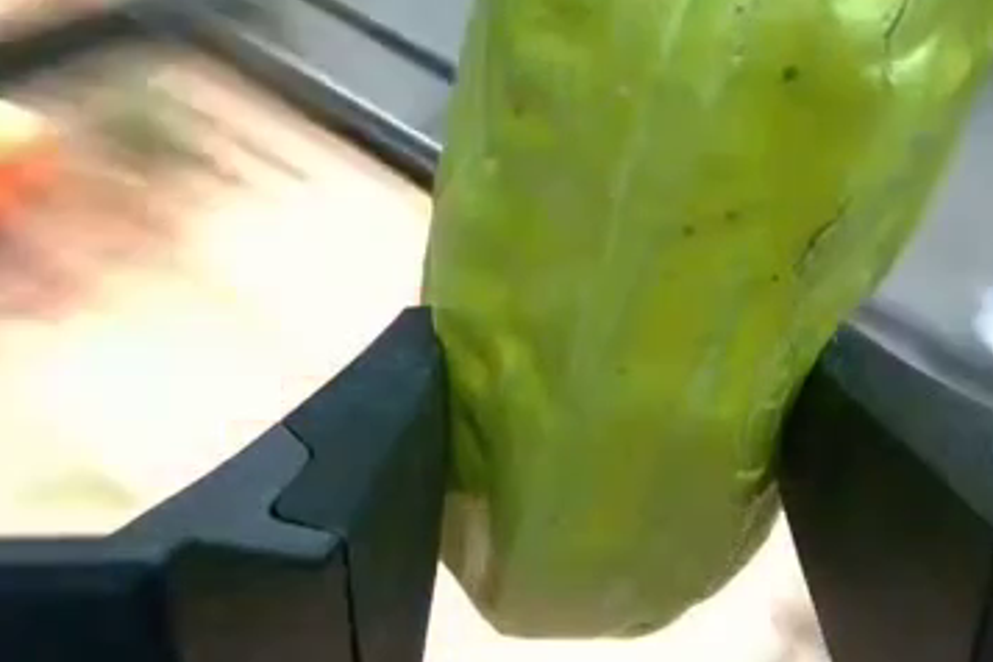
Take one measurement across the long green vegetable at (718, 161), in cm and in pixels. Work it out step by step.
Real span ~ 4.7 cm
Opposite edges: (452, 114), (931, 199)
Apparent span = sqrt((931 - 452)**2 + (199 - 114)**2) = 486 px
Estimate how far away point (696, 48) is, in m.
0.074
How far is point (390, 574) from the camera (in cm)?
7.4
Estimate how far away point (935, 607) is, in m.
0.068
